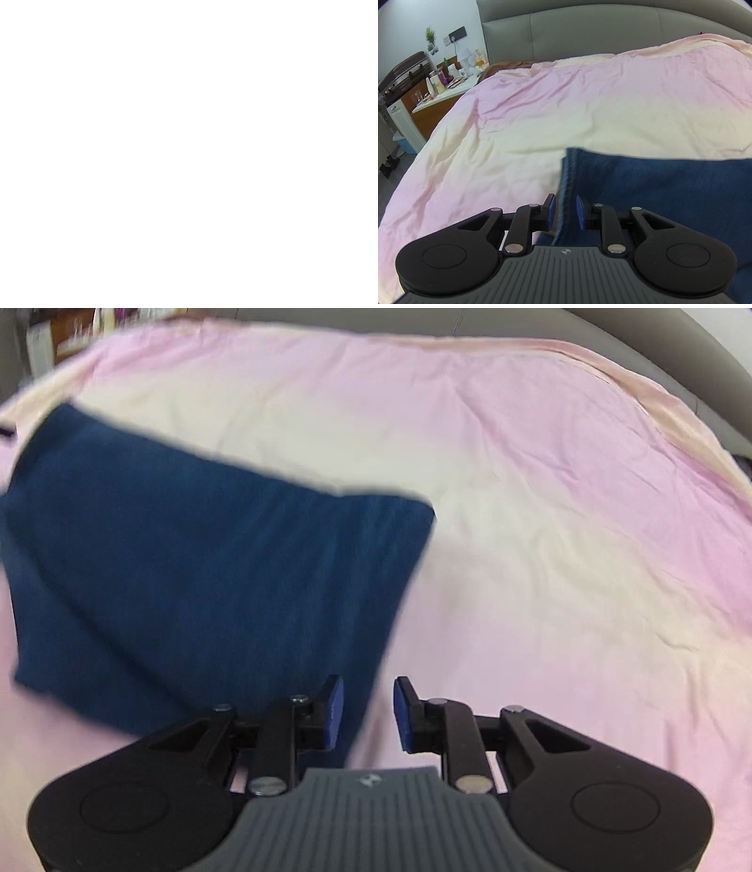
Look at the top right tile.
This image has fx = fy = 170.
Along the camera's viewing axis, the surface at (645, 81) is 41.6cm out.
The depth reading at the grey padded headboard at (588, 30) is 62.9cm.
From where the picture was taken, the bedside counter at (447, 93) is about 83.5cm away.
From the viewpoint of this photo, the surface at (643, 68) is 45.7cm away.
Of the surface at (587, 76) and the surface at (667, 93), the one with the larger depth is the surface at (587, 76).
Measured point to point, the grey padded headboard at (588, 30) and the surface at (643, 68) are 36.6cm apart.
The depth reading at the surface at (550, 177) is 27.4cm.
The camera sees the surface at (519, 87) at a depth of 48.6cm.
